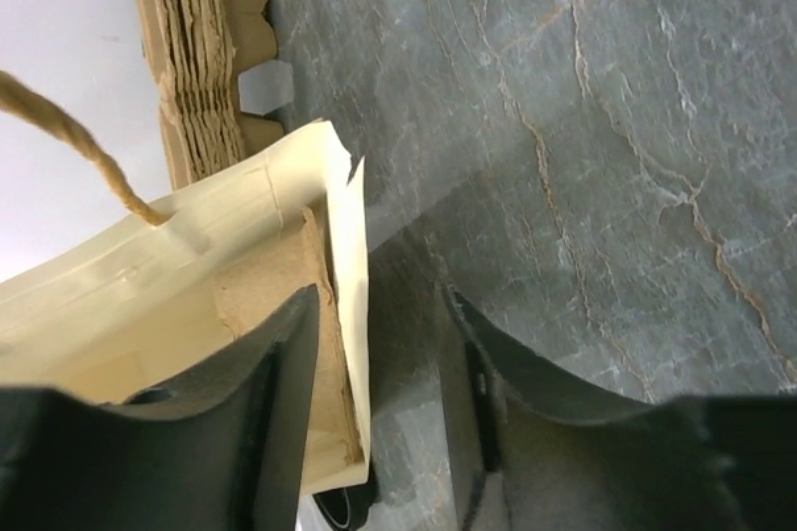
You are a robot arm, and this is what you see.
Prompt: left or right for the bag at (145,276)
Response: left

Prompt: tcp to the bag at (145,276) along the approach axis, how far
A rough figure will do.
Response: 2 cm

